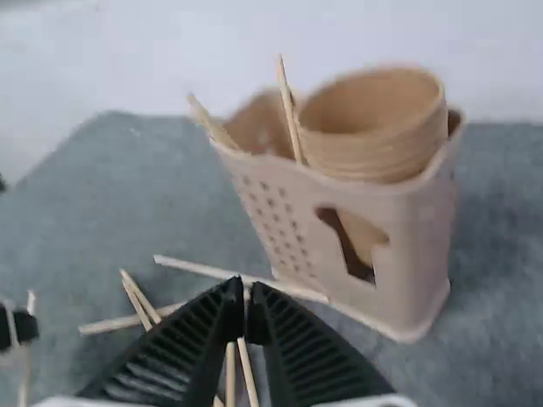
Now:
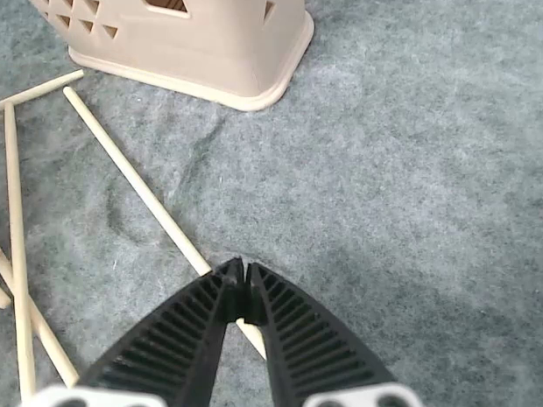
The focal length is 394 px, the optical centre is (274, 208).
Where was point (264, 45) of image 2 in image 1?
[419, 307]
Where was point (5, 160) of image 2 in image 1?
hidden
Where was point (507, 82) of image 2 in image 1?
out of view
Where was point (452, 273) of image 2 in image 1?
out of view
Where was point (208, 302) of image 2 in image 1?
on the gripper
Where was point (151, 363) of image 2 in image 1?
on the gripper
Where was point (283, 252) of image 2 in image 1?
out of view
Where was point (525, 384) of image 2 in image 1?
out of view
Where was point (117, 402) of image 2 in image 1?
on the gripper
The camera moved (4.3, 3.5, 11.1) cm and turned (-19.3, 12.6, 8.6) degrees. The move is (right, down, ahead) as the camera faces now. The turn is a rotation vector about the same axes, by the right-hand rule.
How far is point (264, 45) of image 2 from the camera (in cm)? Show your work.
In image 1: (419, 307)
Lens distortion: small
Corrected for the turn = (419, 307) rotated by (19.3, -12.6, -8.6) degrees = (327, 156)
Disparity in y = 156 - 45 = 111 px
Pixels from centre = 156 - 208 = -52 px
Depth = (focal length × move down - pixels from centre × move ahead) / disparity = (394 × 3.5 - (-52) × 11.1) / 111 = (1379 - (-577.2)) / 111 = 1956.2 / 111 = 17.6 cm
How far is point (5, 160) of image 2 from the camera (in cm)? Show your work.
In image 1: hidden, so can't triangulate
Depth ≈ 22.0 cm
